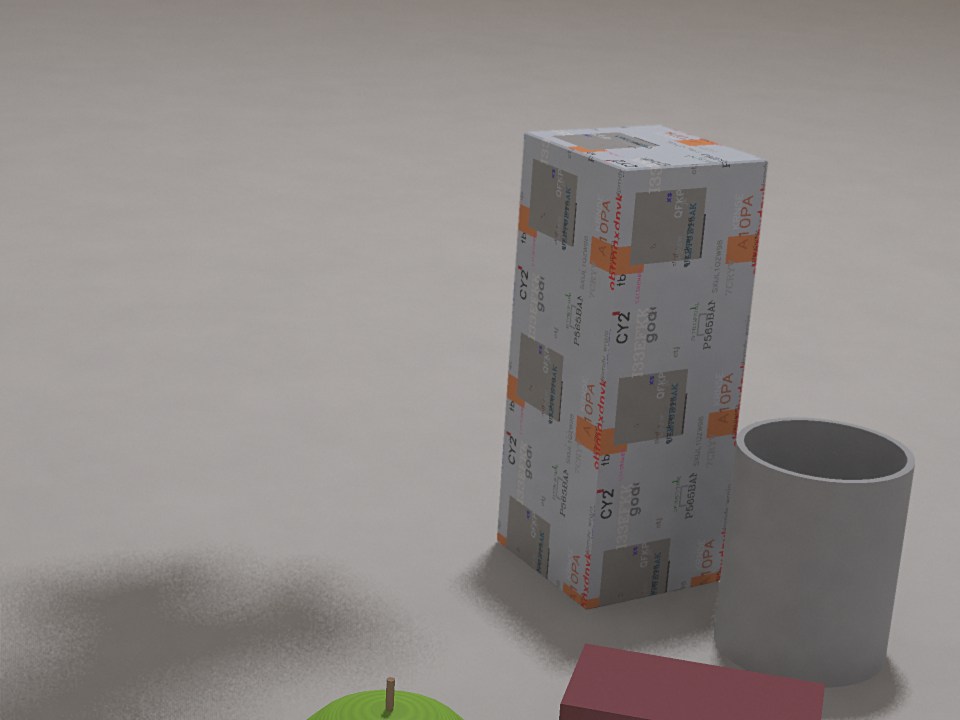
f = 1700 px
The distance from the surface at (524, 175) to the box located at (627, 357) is 0.09 m.
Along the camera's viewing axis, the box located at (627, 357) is 0.69 m out.
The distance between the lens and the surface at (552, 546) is 0.74 m.
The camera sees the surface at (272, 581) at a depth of 0.73 m.
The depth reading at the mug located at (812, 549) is 0.65 m.
